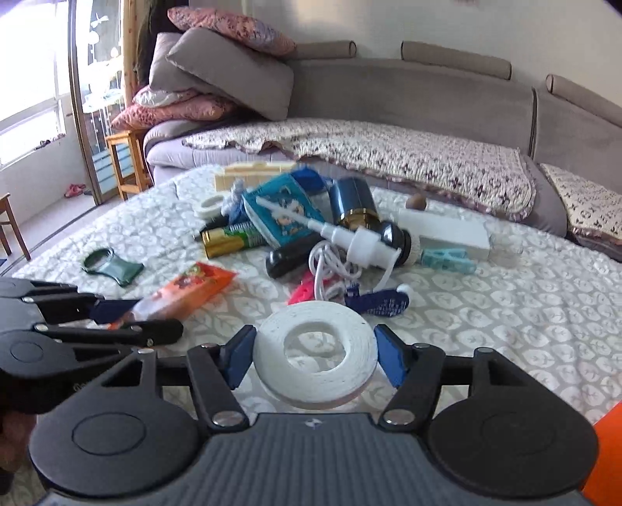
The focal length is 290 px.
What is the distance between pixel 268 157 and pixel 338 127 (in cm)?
42.7

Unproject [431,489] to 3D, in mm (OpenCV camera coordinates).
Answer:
(20, 38, 35)

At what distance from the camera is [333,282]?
0.712 ft

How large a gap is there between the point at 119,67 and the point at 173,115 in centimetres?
106.0

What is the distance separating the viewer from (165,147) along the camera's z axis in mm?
1087

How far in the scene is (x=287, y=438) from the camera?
0.05m

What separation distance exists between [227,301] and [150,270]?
0.10m

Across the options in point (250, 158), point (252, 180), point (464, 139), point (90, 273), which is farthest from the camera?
point (464, 139)

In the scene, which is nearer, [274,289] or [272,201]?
[274,289]

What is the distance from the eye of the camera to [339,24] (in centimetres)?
120.5

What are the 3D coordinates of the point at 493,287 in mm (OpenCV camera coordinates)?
(164, 20, 230)

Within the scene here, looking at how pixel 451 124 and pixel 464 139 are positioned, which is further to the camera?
pixel 451 124

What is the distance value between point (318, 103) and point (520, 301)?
60.15 inches

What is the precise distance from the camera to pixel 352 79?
1289mm

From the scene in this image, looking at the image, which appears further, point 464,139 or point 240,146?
point 464,139

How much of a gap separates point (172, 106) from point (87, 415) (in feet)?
4.82

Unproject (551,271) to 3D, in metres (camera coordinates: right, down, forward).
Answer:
(0.263, 0.006, 0.244)

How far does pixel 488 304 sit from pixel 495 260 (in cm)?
7.7

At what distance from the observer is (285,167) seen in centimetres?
39.9

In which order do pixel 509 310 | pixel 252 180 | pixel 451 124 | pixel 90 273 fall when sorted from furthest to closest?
1. pixel 451 124
2. pixel 252 180
3. pixel 90 273
4. pixel 509 310

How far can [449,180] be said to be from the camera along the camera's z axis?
677 mm

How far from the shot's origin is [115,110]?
1.51 meters

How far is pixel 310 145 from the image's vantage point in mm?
849
